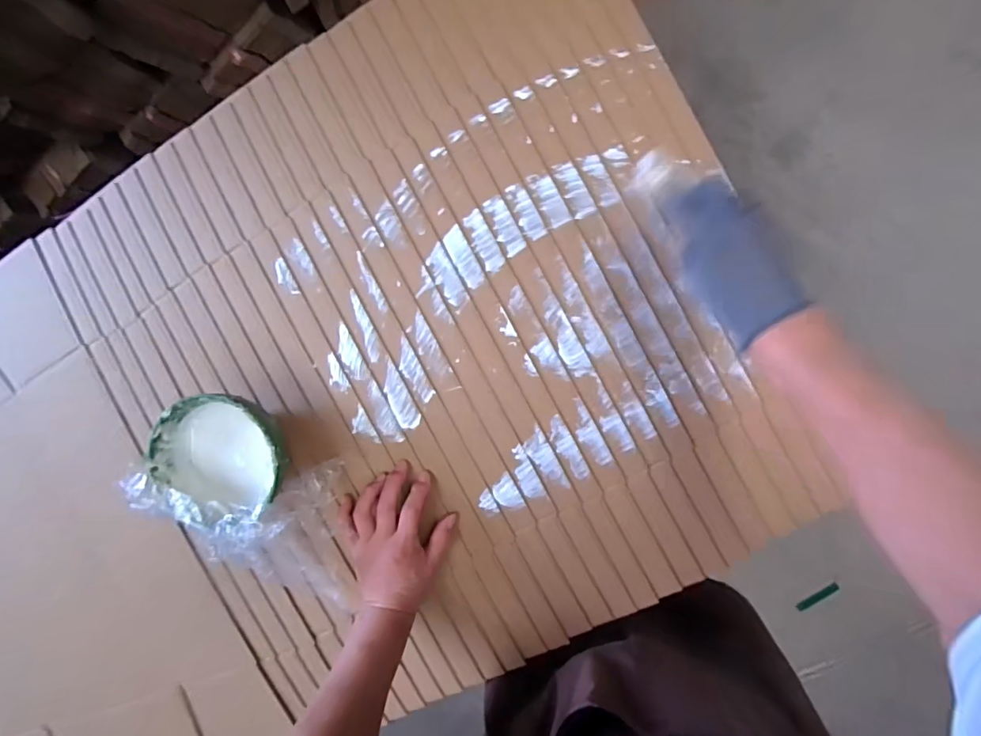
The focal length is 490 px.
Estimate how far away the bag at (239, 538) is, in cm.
51.3
